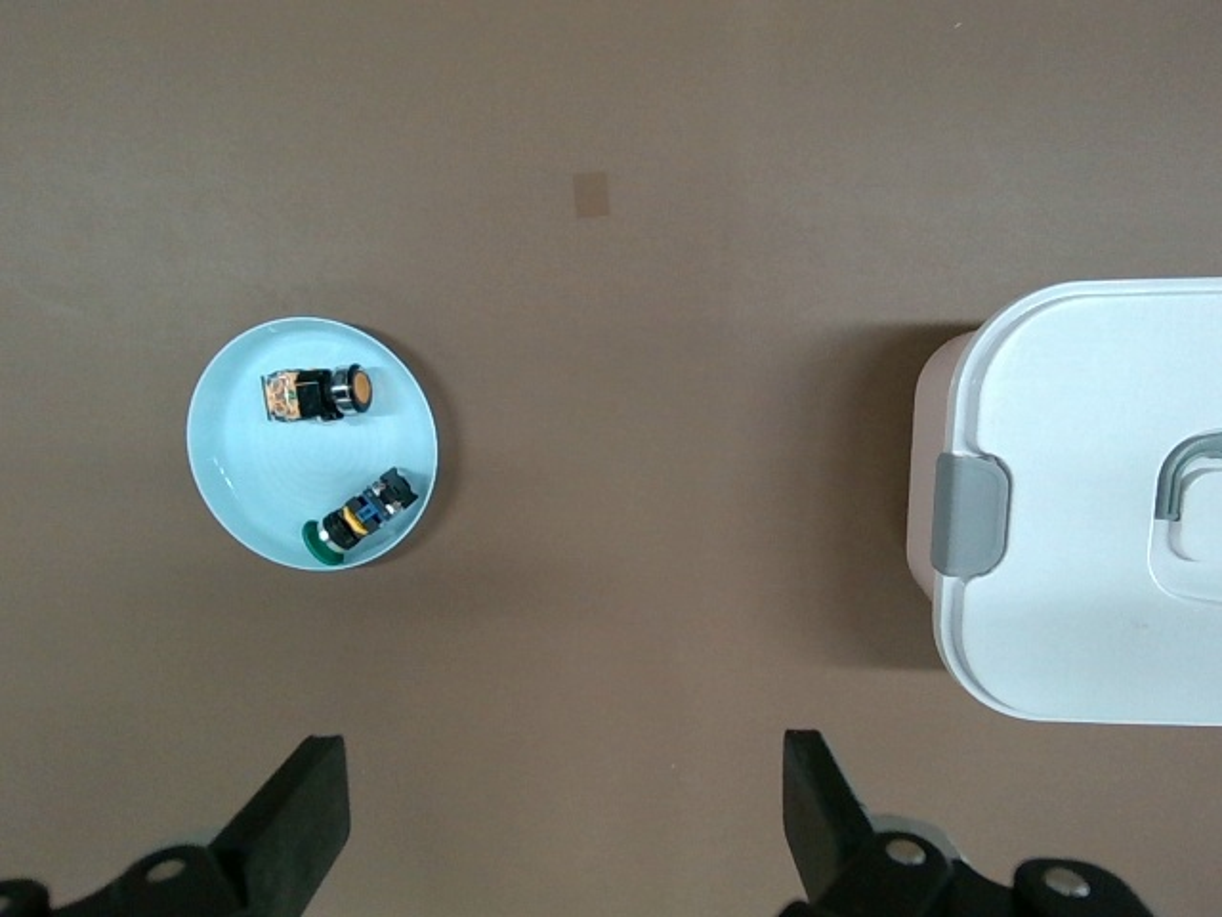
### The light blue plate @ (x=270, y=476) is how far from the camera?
The depth is 0.558 meters.

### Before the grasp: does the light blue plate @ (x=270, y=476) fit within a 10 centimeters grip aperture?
no

